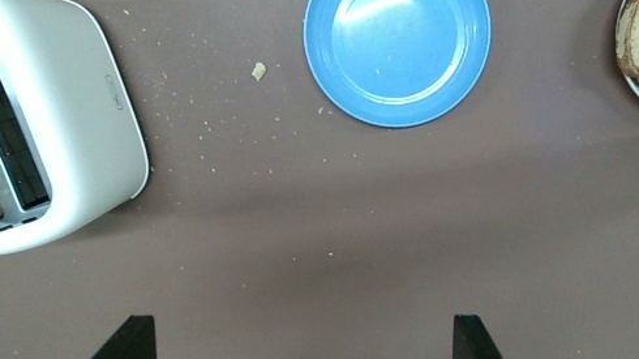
<question>What left/right and up/down correction puts the blue plate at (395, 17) dead ahead of the jaws in centimetres? No need to be exact. Digits only. Count right and up as positive.</question>
<answer>7, 15</answer>
<question>left or right to line up w/ the toaster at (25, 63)?</question>
<answer>left</answer>
<question>Which vertical way does the arm shift, in its camera's picture, to aim straight at the toaster?</question>
<answer>up</answer>
<question>Forward gap along the tool axis between gripper tips and the toaster in centimetres? No need to be exact. Digits only.</question>
<answer>25</answer>
<question>Is the blue plate beyond where the jaws end up after a 30 centimeters advance along their pointing direction? Write 1 for yes and 0 for no.</question>
<answer>1</answer>
